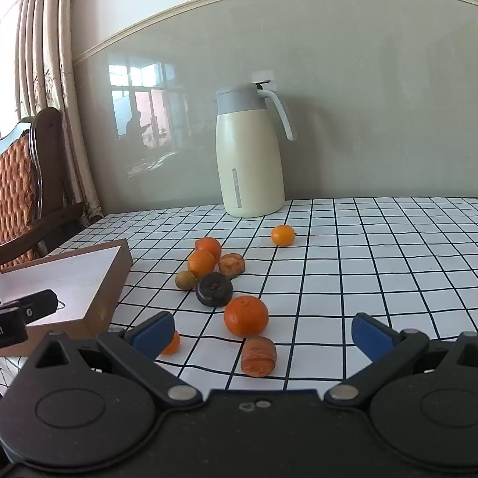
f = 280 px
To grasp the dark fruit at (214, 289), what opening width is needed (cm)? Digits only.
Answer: 4.2
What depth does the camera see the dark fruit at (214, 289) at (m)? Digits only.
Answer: 0.299
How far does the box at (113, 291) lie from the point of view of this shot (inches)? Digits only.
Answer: 12.7
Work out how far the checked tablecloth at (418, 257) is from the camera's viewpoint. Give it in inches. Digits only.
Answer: 13.3
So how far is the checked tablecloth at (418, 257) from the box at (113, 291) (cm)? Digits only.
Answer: 41.7
